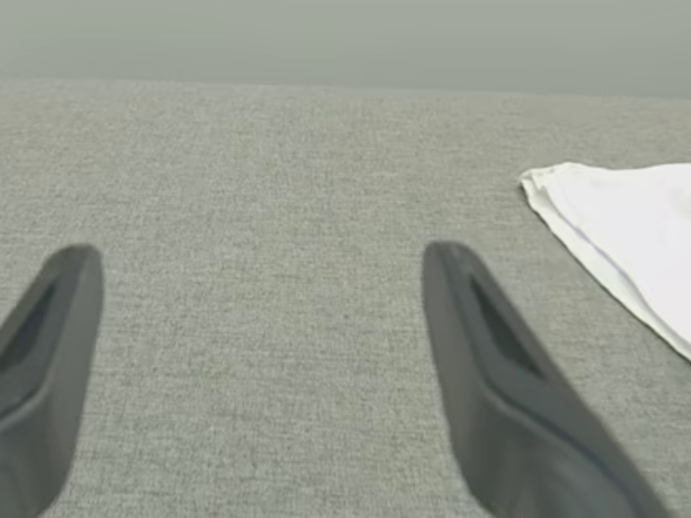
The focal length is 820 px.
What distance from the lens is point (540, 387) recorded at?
8.4 centimetres

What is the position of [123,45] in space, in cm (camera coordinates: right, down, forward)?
(-19.7, -19.1, 69.3)

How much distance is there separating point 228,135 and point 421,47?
334 mm

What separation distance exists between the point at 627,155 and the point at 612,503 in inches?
13.81

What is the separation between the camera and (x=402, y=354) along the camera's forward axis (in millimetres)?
276

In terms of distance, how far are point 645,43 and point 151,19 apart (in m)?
0.406

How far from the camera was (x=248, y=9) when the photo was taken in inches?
26.32

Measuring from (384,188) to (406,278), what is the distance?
0.064 meters

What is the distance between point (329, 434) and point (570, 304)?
10.7 centimetres

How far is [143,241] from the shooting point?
31.6cm

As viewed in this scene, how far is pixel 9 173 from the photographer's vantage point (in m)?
0.356

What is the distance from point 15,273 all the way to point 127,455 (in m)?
0.101

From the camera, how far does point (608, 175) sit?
371 mm

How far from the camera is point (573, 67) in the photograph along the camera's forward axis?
69.2 cm

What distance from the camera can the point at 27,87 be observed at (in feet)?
1.492

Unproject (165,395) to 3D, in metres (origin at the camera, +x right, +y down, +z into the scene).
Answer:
(-0.057, 0.043, 0.254)

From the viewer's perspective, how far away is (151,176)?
1.170 feet

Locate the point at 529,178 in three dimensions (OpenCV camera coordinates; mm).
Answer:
(78, -36, 365)

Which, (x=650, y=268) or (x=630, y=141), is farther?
(x=630, y=141)
